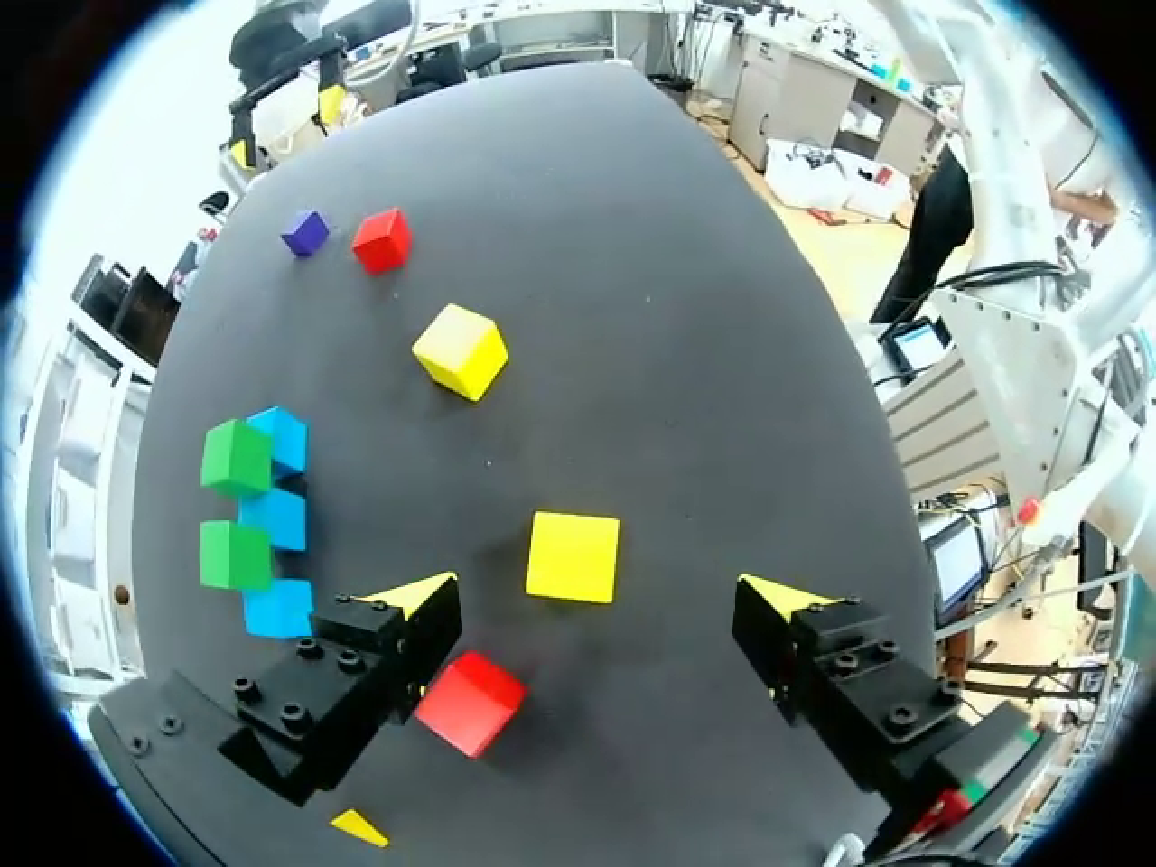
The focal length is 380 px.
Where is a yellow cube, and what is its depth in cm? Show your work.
Pixel: (571, 553)
Edge pixels: (530, 553), (616, 562)
Size in pixels = sqrt((616 - 530)^2 + (562 - 553)^2) = 86 px
Actual size: about 3.0 cm
Depth = focal length * actual size / size in pixels = 380 * 3.0 / 86 = 13.3 cm
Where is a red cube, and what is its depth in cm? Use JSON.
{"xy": [470, 699], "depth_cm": 11.1}
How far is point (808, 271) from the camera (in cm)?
20.7
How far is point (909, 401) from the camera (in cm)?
39.4
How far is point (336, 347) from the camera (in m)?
0.197
